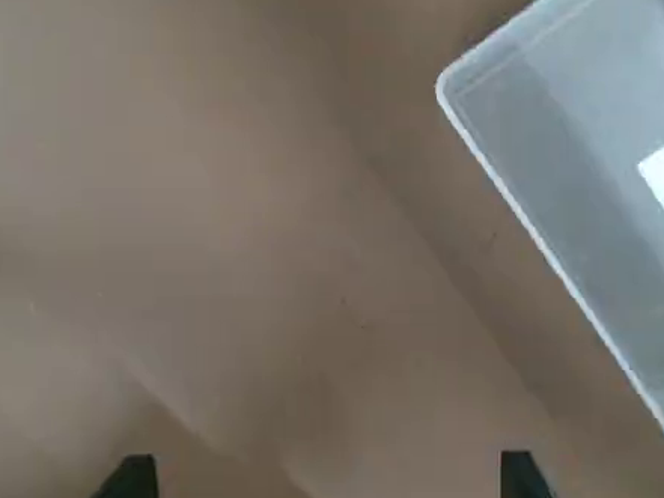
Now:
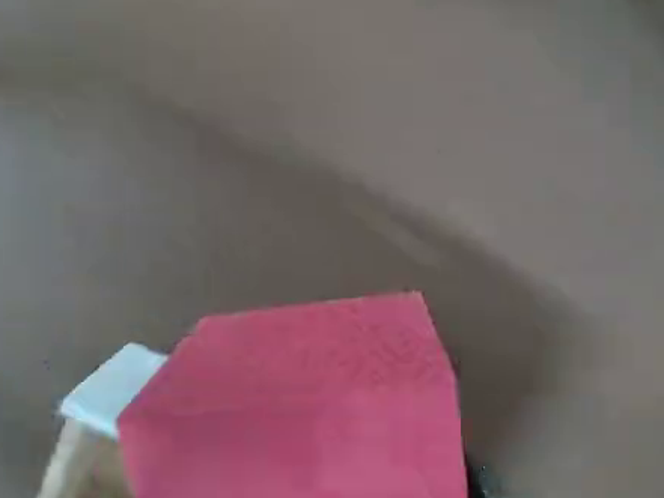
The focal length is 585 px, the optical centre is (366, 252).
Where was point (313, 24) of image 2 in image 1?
[253, 296]
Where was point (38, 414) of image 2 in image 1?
out of view
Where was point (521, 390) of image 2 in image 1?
out of view
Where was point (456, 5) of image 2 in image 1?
[370, 313]
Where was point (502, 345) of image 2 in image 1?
out of view
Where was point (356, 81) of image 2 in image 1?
[277, 347]
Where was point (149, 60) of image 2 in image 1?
[115, 285]
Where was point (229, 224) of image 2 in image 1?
[149, 424]
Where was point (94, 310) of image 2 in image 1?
[20, 458]
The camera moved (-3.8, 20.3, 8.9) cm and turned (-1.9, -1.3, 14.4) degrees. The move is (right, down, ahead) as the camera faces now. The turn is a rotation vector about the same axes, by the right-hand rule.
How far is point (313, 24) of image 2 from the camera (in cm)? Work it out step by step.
Same point in image 1: (253, 296)
Lens distortion: small
Without the rotation = (253, 296) rotated by (1.9, 1.3, -14.4) degrees = (279, 301)
Disparity in y = 301 - 24 = 277 px
Pixels from centre = 301 - 252 = 49 px
Depth = (focal length * move down - pixels from centre * move ahead) / disparity = (585 * 20.3 - 49 * 8.9) / 277 = (11875.5 - 436.1) / 277 = 11439.4 / 277 = 41.3 cm
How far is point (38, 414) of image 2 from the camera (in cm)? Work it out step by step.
Same point in image 1: out of view, so can't triangulate
Depth by eye ≈ 49.7 cm
